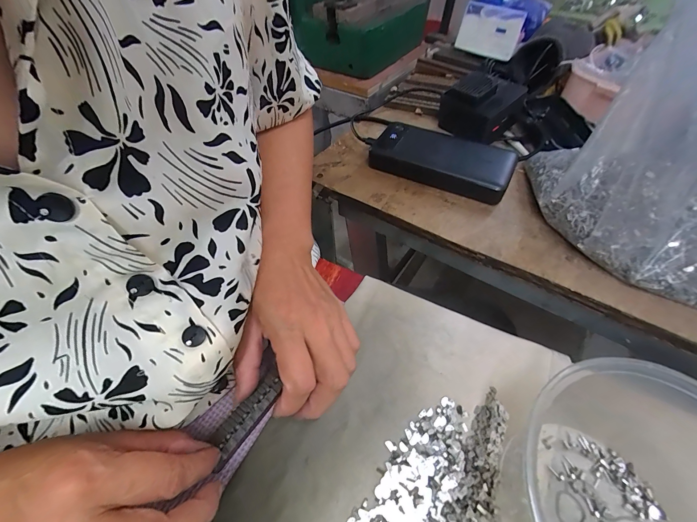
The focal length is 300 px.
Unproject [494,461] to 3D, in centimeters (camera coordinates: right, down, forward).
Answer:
(10.1, 13.9, 21.0)

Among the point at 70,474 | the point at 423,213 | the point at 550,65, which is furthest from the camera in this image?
the point at 550,65

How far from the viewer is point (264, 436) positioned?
217 millimetres

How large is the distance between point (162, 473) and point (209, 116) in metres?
0.189

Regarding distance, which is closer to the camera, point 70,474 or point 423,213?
point 70,474

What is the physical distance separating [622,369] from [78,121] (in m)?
0.299

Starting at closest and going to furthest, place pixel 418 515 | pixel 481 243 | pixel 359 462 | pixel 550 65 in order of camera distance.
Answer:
1. pixel 418 515
2. pixel 359 462
3. pixel 481 243
4. pixel 550 65

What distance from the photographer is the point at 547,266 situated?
10.74 inches

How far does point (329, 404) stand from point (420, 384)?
0.268ft

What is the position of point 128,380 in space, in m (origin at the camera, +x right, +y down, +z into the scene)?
(-0.114, 0.062, 0.157)

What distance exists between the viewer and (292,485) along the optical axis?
199 mm

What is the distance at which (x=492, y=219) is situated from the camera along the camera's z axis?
0.312 meters

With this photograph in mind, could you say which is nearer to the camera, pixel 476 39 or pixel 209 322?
pixel 209 322

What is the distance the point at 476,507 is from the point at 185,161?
0.882ft

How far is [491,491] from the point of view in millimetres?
200

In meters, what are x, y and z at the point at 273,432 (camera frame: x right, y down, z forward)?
(-0.054, 0.123, 0.216)

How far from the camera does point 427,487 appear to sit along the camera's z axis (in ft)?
0.643

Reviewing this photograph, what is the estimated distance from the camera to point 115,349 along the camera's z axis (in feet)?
0.521

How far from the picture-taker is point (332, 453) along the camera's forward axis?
0.693ft

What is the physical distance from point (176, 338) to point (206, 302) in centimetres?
2.5

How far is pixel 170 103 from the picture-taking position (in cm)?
15.0

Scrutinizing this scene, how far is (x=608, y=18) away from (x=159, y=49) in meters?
0.717

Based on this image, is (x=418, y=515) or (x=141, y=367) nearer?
(x=141, y=367)
